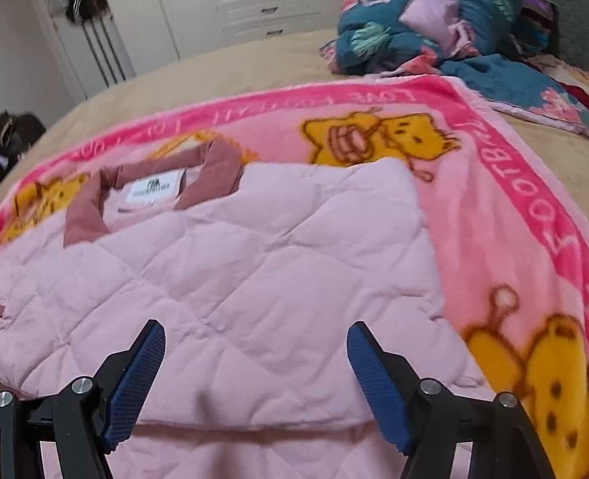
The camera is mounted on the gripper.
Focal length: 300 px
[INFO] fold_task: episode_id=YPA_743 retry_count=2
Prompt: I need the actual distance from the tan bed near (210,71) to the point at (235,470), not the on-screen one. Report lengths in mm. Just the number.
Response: 1078

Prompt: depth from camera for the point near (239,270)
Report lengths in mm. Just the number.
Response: 190

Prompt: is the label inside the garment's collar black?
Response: No, it's white.

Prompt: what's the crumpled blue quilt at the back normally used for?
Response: It's used to keep someone warm in bed.

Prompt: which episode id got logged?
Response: YPA_743

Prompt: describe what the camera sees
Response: A pale pink garment with a mauve collar lies on a bright pink sheet with yellow cartoon prints, with a blue patterned quilt behind it and two dark gripper fingers in front.

